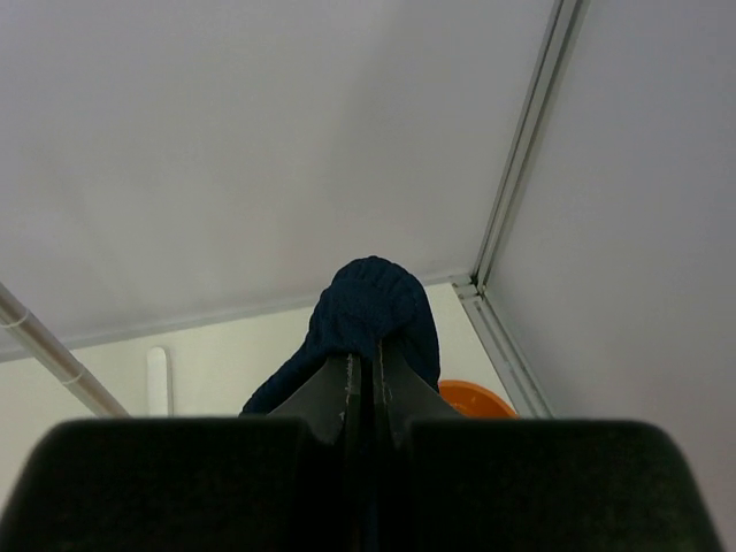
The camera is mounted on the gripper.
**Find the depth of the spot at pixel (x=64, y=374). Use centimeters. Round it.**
Somewhere near 41 cm.

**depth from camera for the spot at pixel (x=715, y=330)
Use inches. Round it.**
17 in, roughly.

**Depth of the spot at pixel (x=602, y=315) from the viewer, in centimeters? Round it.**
Depth: 60 cm.

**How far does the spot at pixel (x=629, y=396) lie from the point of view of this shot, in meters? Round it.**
It's about 0.57 m away.

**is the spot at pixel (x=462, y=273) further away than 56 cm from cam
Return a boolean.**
true

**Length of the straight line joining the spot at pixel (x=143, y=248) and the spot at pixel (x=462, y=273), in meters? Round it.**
I'd say 0.57 m.

